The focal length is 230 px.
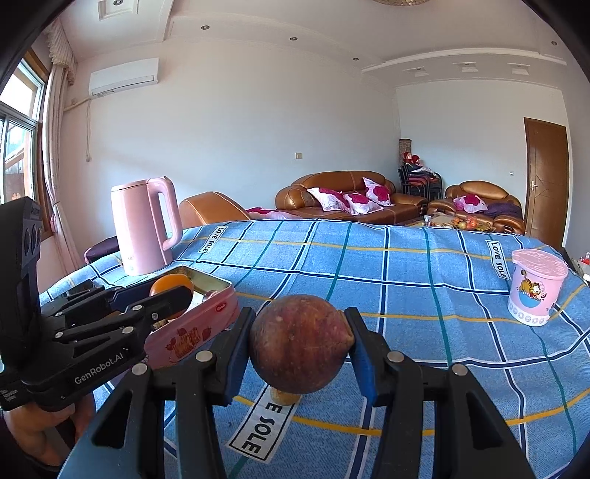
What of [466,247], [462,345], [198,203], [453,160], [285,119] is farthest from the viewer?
[453,160]

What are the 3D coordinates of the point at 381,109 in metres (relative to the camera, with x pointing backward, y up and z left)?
(-3.292, 2.609, -1.510)

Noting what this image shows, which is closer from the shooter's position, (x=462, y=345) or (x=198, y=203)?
(x=462, y=345)

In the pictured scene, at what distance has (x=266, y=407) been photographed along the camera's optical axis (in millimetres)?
158

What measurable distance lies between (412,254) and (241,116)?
2523 millimetres

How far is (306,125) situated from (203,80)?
1.454 meters

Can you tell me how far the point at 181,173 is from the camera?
6.555 ft

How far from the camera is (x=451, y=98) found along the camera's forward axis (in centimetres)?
258.4

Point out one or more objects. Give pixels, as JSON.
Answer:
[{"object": "small yellowish fruit", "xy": [284, 396]}]

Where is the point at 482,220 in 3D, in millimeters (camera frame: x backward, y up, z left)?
(-2020, 401, -2213)

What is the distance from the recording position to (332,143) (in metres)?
2.948

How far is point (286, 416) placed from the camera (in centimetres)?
14.9

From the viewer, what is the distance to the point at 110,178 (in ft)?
5.140

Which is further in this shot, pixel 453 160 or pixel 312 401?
pixel 453 160

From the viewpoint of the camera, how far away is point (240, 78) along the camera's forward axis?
6.506ft

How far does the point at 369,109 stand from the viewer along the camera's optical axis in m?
3.151

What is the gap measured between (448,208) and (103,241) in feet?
13.420

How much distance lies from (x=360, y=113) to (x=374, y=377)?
3940mm
